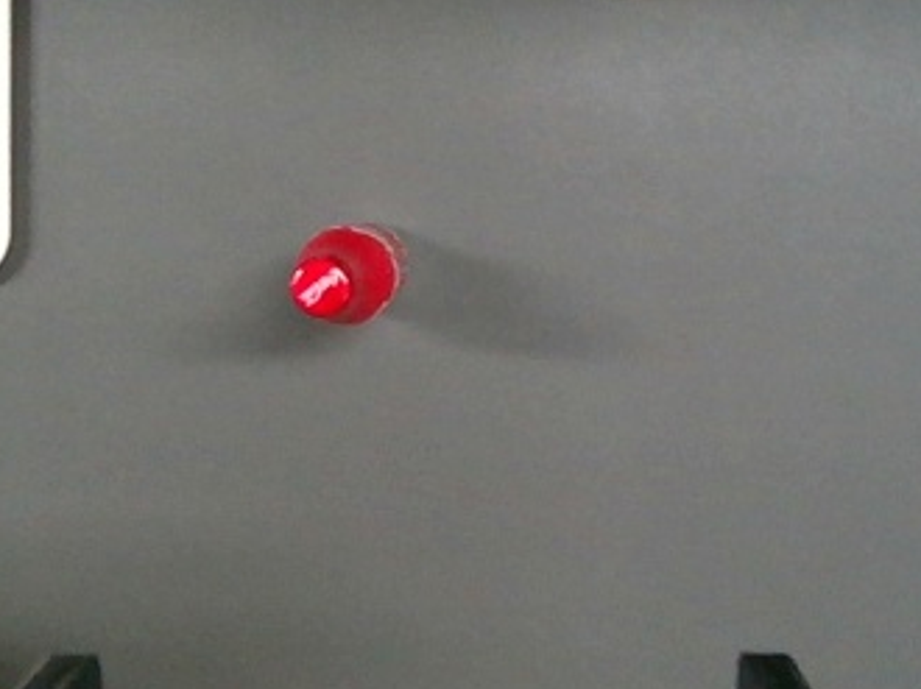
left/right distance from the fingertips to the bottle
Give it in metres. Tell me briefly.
Laterally, the bottle lies away from the gripper tips by 0.050 m left.
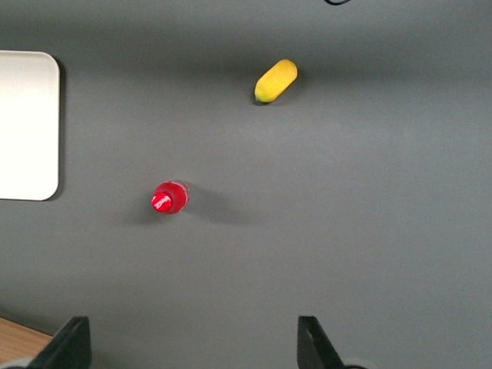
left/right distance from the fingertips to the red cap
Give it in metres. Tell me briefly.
Laterally, the red cap lies away from the gripper tips by 0.058 m left.
